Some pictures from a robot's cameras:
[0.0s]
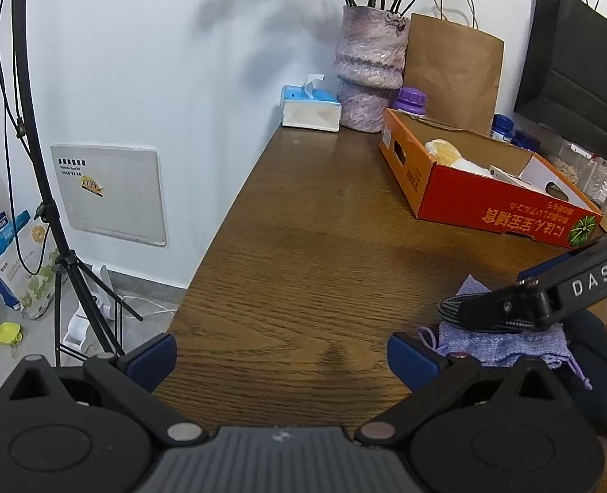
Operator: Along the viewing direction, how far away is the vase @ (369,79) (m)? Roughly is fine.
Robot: about 0.52 meters
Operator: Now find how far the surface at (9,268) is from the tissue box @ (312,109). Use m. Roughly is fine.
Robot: about 1.08 meters
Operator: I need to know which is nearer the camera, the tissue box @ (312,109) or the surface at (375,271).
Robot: the surface at (375,271)
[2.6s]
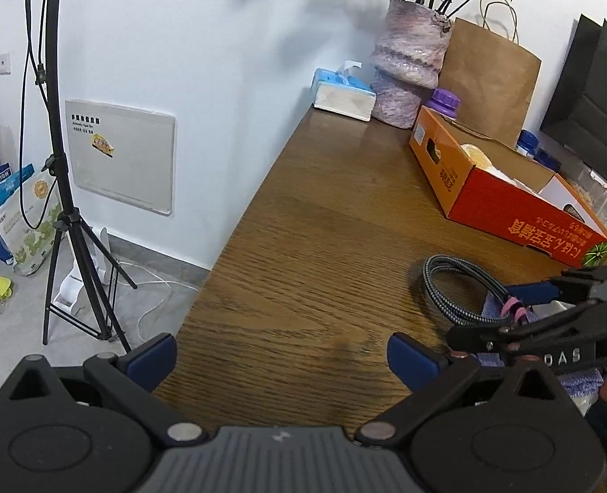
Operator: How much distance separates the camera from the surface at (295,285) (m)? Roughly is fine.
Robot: about 0.22 meters
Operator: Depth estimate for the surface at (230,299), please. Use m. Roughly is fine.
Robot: about 0.20 meters
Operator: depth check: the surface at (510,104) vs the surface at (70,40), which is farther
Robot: the surface at (70,40)
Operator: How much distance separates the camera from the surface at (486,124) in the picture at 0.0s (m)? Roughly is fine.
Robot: about 0.57 meters
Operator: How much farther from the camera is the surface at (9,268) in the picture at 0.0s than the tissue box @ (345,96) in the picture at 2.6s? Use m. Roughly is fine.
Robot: 0.27 meters
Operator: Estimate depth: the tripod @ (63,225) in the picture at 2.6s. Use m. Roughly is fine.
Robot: about 0.55 meters
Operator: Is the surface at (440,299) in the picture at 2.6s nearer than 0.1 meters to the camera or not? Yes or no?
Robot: no
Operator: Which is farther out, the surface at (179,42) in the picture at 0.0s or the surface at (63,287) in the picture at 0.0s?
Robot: the surface at (63,287) in the picture at 0.0s
